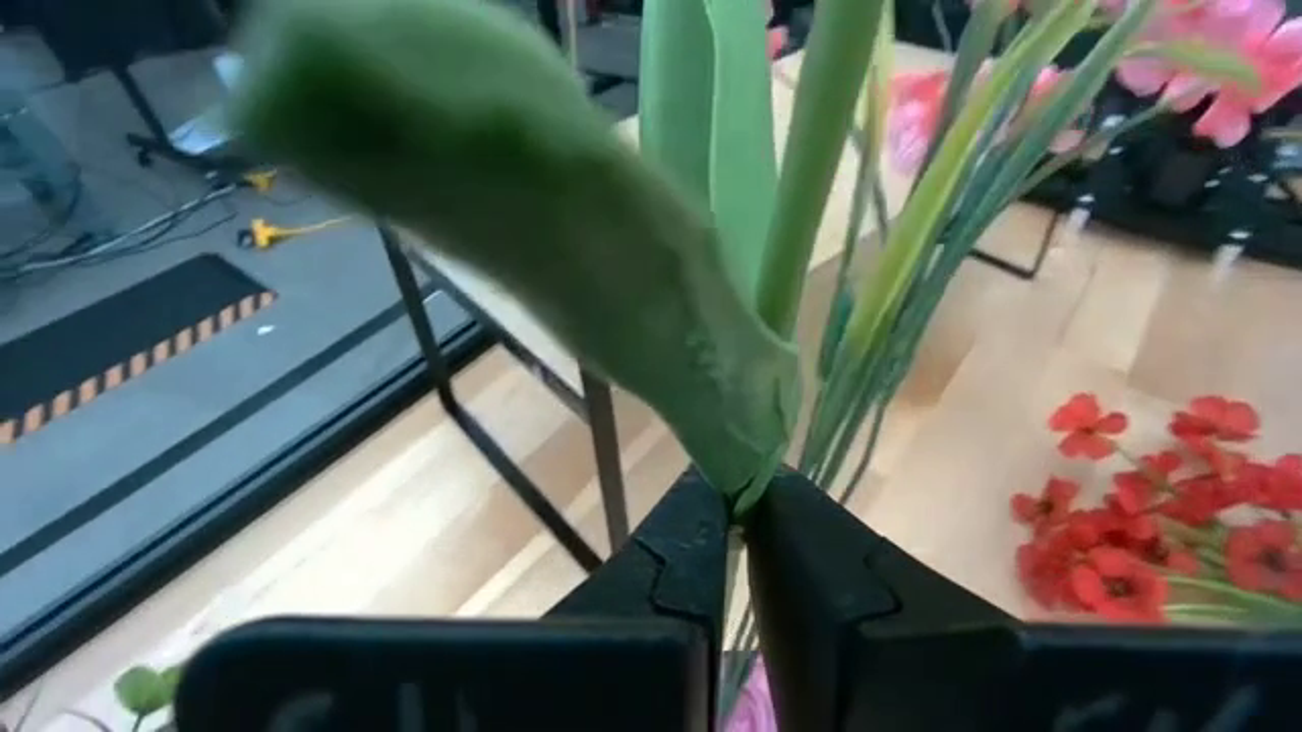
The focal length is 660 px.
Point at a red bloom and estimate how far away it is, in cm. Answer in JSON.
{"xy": [1079, 417], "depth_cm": 36.6}
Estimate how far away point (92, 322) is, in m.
2.037
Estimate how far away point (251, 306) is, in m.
2.060
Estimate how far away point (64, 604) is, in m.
0.341
